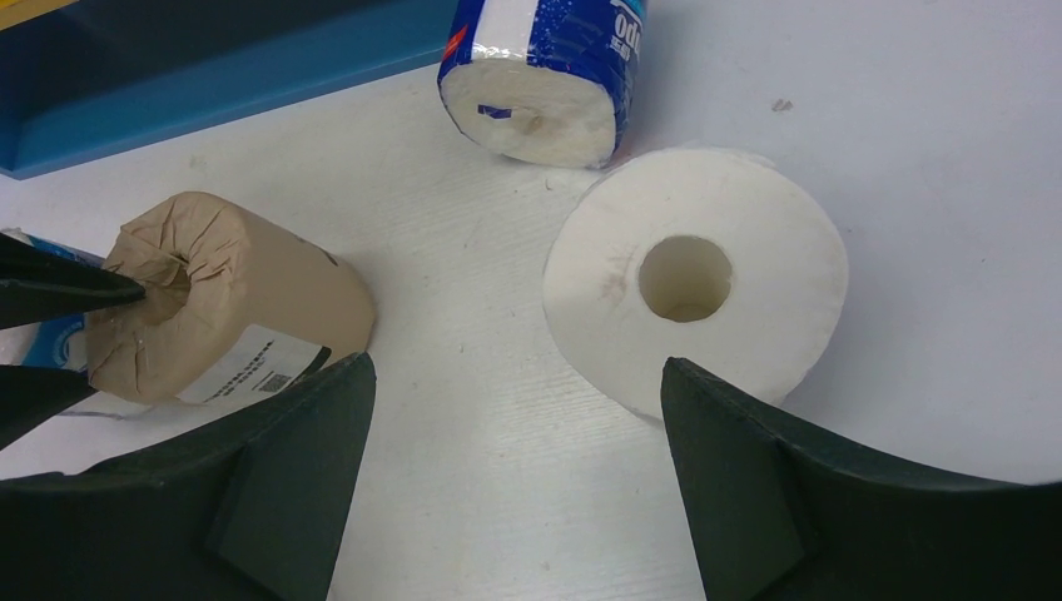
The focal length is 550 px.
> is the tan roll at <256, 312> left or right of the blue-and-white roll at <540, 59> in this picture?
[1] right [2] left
2
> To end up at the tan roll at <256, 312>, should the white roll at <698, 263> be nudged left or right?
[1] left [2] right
1
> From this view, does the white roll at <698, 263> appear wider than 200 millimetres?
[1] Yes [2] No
2
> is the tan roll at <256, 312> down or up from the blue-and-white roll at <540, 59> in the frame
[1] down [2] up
1
